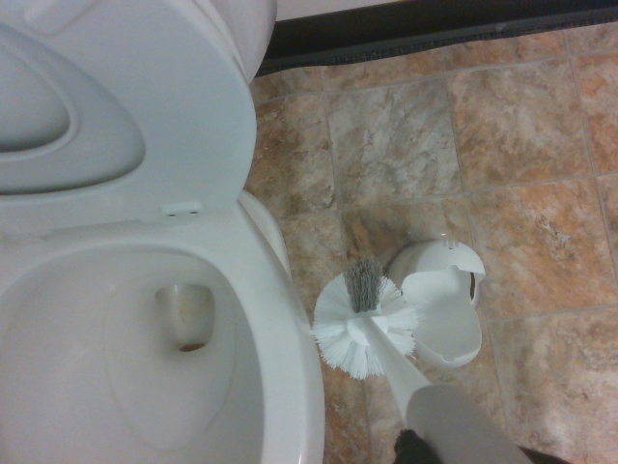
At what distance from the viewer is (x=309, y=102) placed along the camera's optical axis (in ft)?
3.172

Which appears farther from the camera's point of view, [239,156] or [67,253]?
[67,253]

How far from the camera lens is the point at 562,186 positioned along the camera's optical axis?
36.04 inches

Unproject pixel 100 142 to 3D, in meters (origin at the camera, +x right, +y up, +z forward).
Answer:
(-0.145, 0.058, 0.408)

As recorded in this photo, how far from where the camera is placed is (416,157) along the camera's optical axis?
0.942 meters

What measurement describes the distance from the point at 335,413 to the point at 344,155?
403 millimetres

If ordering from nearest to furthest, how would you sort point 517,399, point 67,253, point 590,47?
point 67,253
point 517,399
point 590,47

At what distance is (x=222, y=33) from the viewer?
31.1 cm

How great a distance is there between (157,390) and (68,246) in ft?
0.813

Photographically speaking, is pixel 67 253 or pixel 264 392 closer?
pixel 264 392

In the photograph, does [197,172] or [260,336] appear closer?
[197,172]

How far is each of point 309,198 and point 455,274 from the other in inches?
10.10

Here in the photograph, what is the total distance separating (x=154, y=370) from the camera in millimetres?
744

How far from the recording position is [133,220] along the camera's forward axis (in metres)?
0.558

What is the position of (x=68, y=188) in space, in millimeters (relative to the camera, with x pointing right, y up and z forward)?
(-193, 31, 469)

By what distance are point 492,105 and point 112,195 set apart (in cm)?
67.7

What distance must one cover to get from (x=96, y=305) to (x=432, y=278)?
459 millimetres

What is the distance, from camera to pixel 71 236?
563mm

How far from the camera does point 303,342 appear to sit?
0.539m

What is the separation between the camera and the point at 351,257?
92.3cm

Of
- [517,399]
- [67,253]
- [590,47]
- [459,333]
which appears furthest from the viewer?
[590,47]

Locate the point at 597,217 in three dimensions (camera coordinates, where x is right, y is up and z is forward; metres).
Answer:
(0.438, 0.013, 0.904)

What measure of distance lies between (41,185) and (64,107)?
105 millimetres
